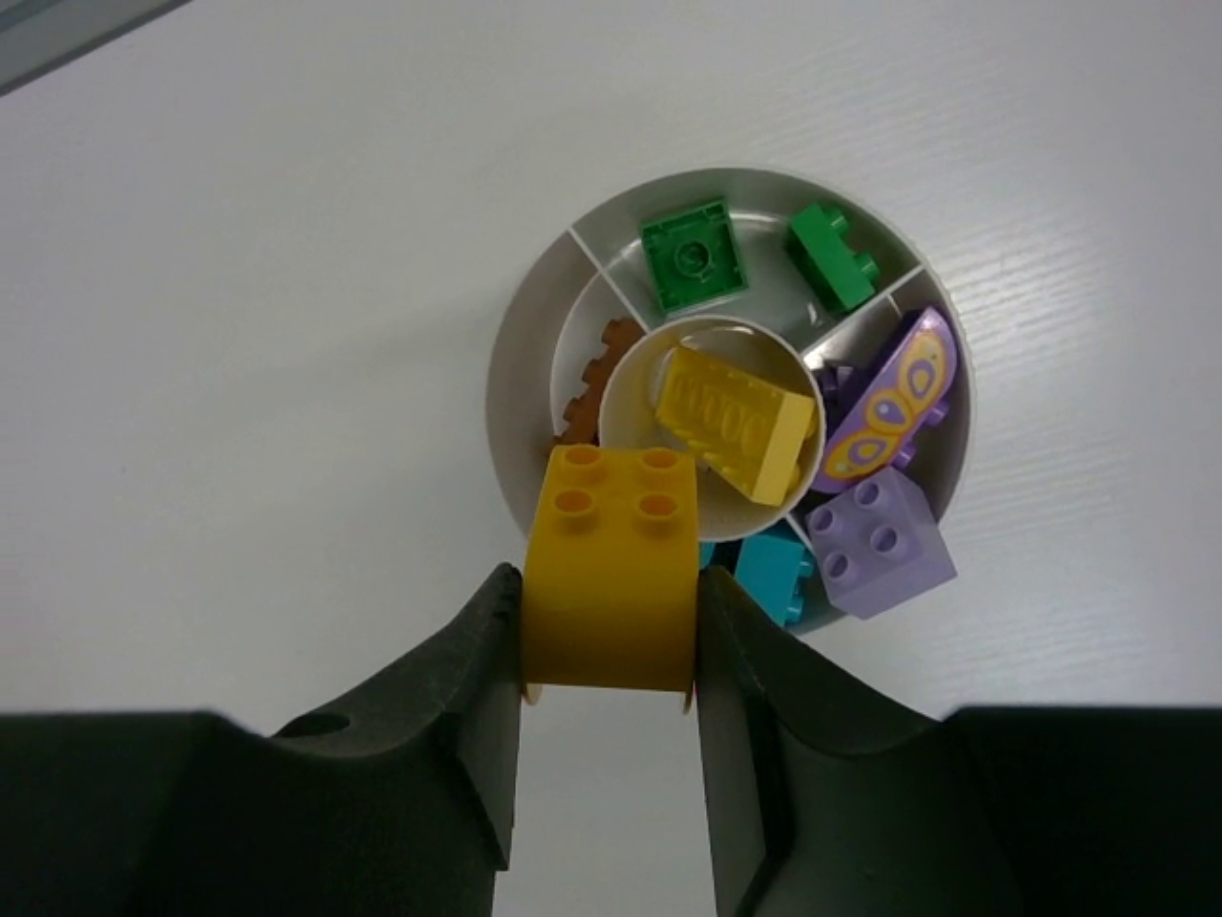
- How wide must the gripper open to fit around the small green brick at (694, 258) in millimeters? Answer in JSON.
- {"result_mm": 30}
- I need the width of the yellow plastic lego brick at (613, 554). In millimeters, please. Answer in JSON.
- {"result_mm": 32}
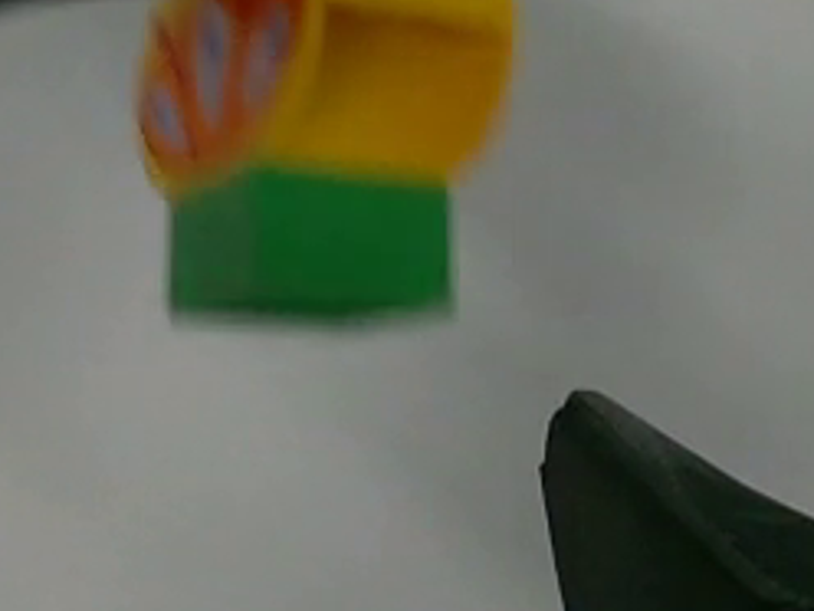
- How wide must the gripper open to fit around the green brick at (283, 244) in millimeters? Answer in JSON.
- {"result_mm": 19}
